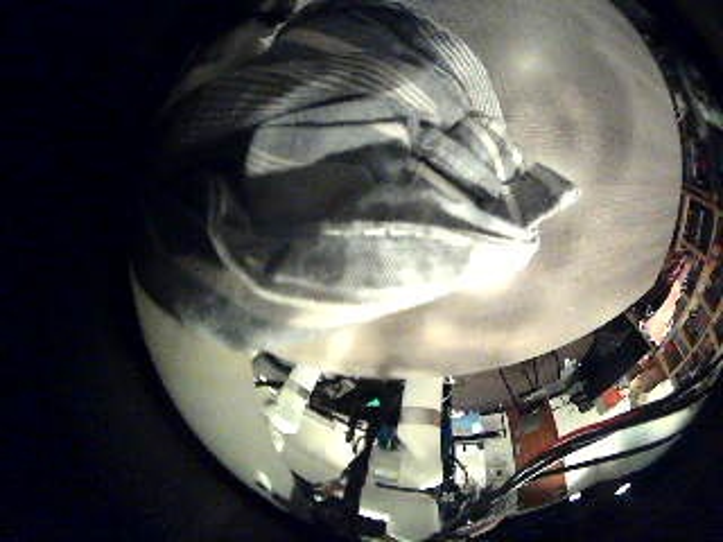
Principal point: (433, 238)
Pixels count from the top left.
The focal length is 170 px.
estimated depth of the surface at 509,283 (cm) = 16.5
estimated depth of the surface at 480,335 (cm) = 20.1
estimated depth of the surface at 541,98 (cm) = 9.6
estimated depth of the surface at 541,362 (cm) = 155.0
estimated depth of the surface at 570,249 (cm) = 14.7
